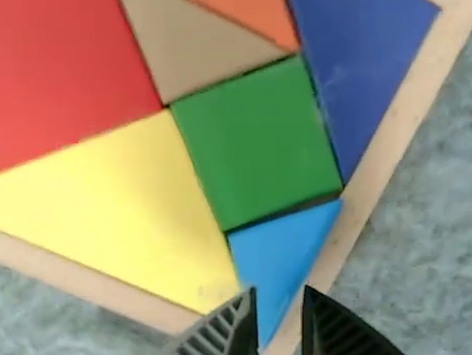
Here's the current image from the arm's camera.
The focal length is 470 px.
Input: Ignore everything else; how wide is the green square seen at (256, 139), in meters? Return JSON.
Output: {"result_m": 0.035}
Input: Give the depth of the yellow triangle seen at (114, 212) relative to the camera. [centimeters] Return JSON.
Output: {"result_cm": 12.7}
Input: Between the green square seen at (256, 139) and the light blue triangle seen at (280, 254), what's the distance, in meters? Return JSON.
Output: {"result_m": 0.032}
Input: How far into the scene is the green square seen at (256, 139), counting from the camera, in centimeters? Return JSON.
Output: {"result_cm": 12.0}
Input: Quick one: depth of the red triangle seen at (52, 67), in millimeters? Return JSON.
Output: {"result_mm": 114}
